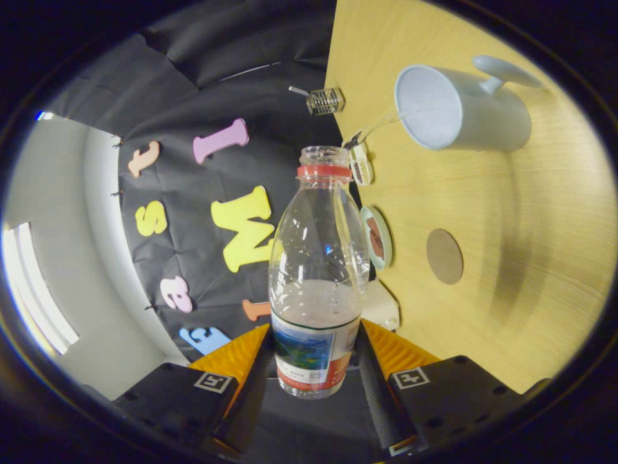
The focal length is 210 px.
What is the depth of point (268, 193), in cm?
85.4
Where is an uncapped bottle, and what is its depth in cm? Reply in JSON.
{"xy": [317, 270], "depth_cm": 10.5}
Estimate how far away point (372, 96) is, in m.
0.349
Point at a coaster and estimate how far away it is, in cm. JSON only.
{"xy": [445, 256], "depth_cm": 33.0}
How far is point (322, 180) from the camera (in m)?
0.107
